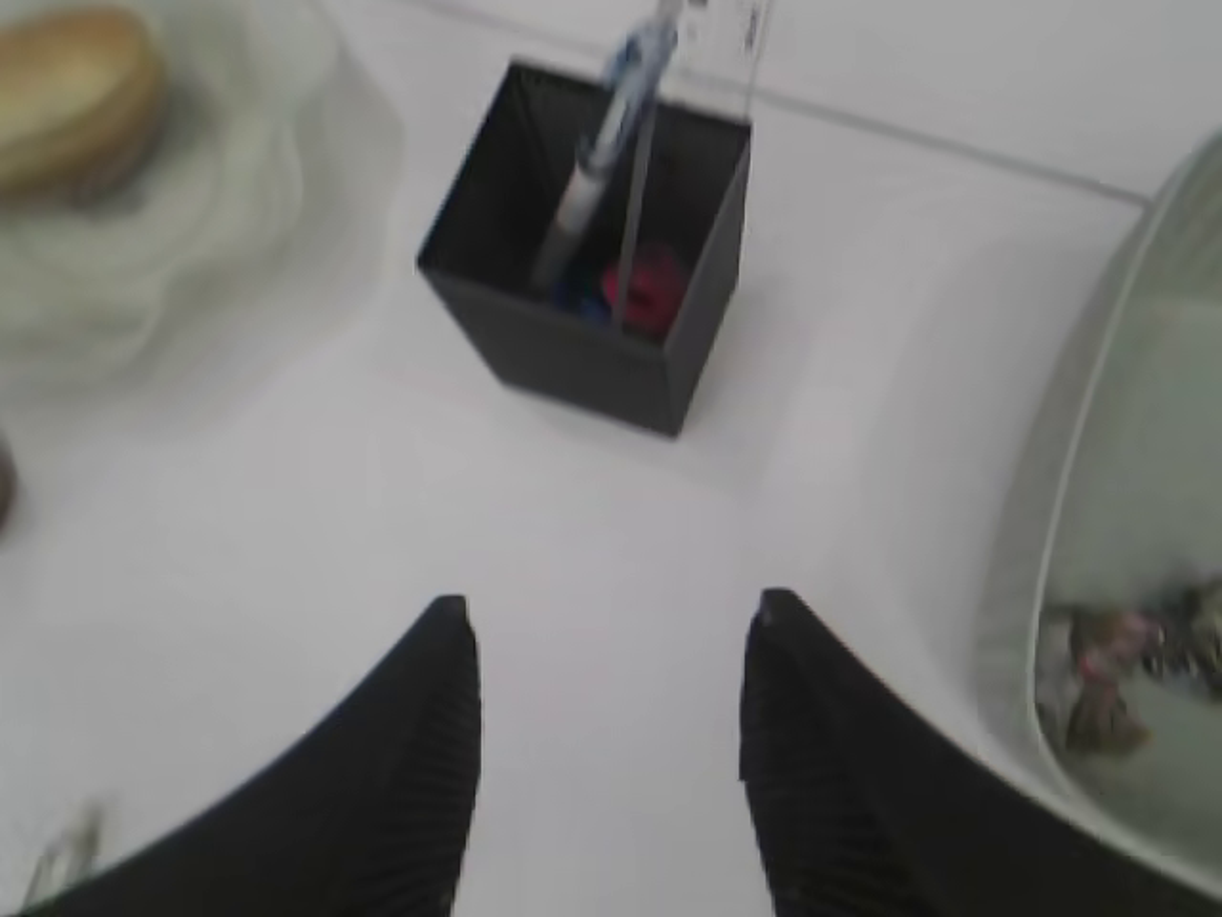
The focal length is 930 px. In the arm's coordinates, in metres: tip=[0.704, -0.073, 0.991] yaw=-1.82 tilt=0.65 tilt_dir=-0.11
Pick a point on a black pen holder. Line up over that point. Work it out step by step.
Black pen holder: pixel (621, 371)
Spot straight below the gripper: (656, 628)
Gap right in the picture ≈ -0.007 m
Gap up in the picture ≈ 0.072 m
Picture right, in the arm's axes = (cos(yaw), sin(yaw)) = (cos(-1.82), sin(-1.82)) = (-0.247, -0.969)
Picture up, in the arm's axes = (-sin(yaw), cos(yaw)) = (0.969, -0.247)
Move = gap right * picture right + gap up * picture up = -0.007 * (-0.247, -0.969) + 0.072 * (0.969, -0.247) = (0.071, -0.011) m
Goal = tip + move = (0.704, -0.073) + (0.071, -0.011) = (0.775, -0.084) m
Length of the move = sqrt(0.071^2 + (-0.011)^2) = 0.072 m
Lined up before the move (within 0.02 m)? 0.072 >= 0.02, so no
